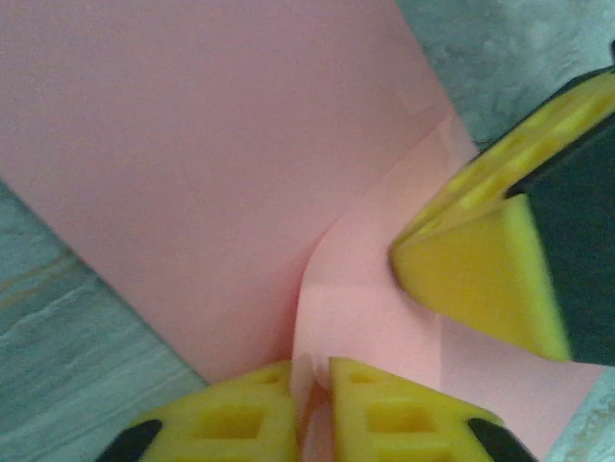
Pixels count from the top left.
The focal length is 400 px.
<question>Which of the spot at (380, 19) and the spot at (39, 225) is at the greater distance from the camera?</question>
<answer>spot at (380, 19)</answer>
<question>Which of the spot at (490, 38) and the spot at (201, 378) is at the greater distance from the camera?</question>
<answer>spot at (490, 38)</answer>
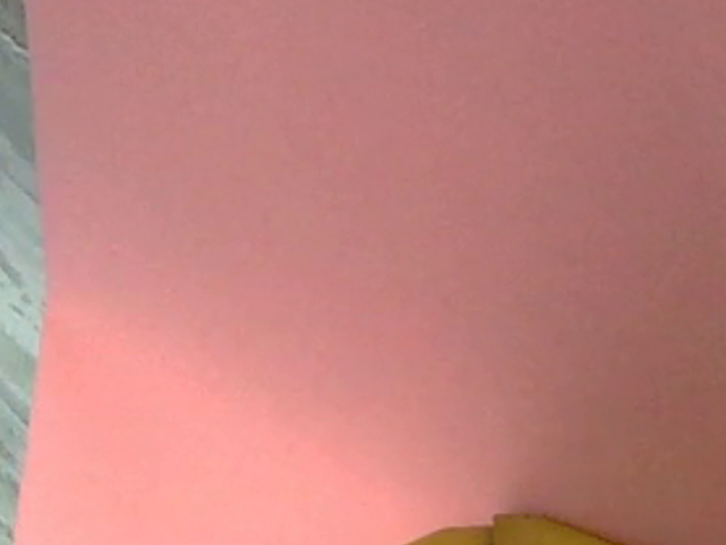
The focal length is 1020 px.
<question>Which of the spot at (202, 168) and the spot at (588, 413) is at the greater distance from the camera?</question>
<answer>spot at (202, 168)</answer>
<question>Which of the spot at (280, 410) and the spot at (108, 483) is at the greater distance from the camera?</question>
<answer>spot at (108, 483)</answer>
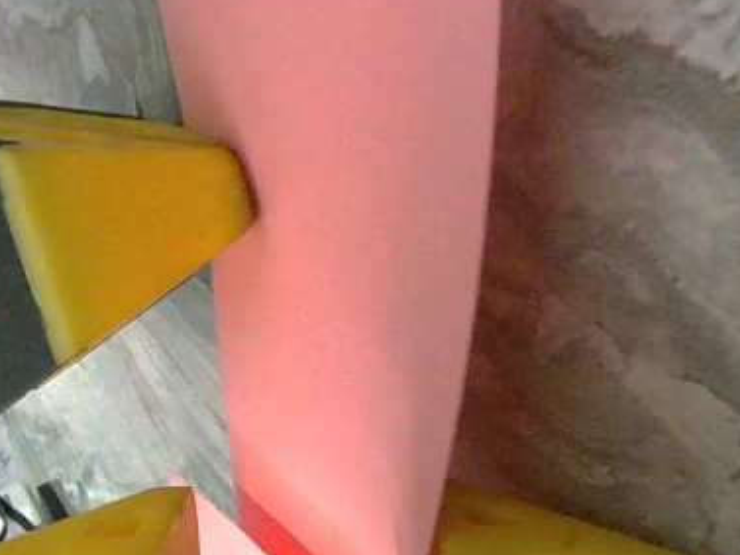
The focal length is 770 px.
<question>Which of the spot at (250, 51) and the spot at (546, 118) is at the greater distance from the camera?</question>
<answer>spot at (250, 51)</answer>
<question>Which of the spot at (167, 483) and the spot at (521, 410) is at the greater distance from the camera?</question>
<answer>spot at (167, 483)</answer>
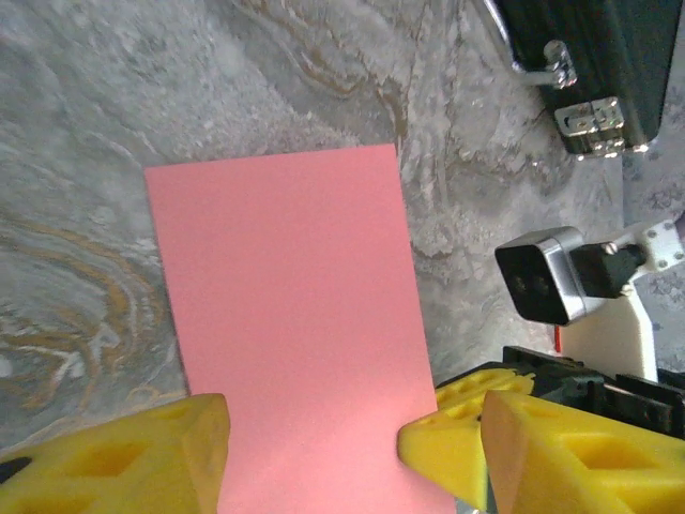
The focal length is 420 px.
<question>Which of the spot at (157, 391) and the spot at (455, 17) is at the greater distance from the camera?</question>
<answer>spot at (455, 17)</answer>
<question>Which of the spot at (443, 214) and the spot at (585, 313) is at the greater distance from the camera?</question>
<answer>spot at (443, 214)</answer>
